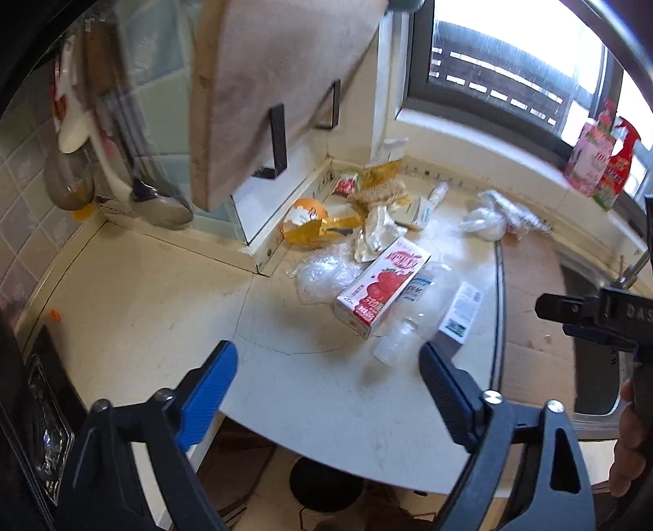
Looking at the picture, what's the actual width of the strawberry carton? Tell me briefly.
Maybe 2.0 inches.
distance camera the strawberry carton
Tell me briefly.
11.2 inches, roughly.
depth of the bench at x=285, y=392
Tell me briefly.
It's 9.9 inches away.
